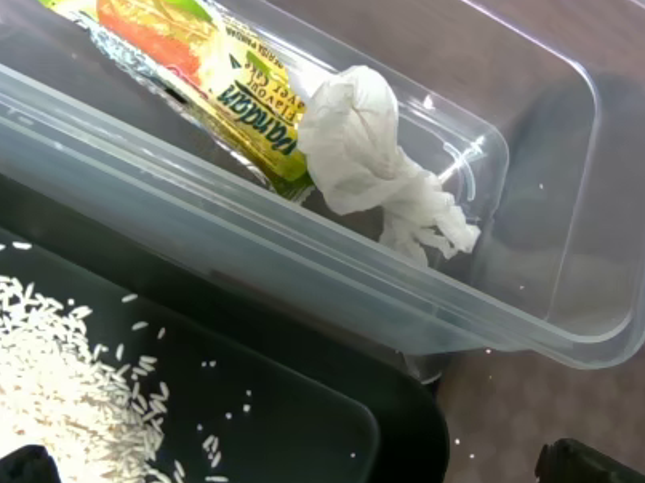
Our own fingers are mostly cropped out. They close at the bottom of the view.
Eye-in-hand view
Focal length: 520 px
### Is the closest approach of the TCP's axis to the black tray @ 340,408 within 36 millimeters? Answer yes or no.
no

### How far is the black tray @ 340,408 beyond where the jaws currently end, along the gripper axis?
4.1 inches more.

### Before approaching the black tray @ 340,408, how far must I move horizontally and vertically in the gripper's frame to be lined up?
Shift 0.8 inches to the right and 2.8 inches down.

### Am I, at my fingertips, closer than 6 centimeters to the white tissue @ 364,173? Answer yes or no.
no

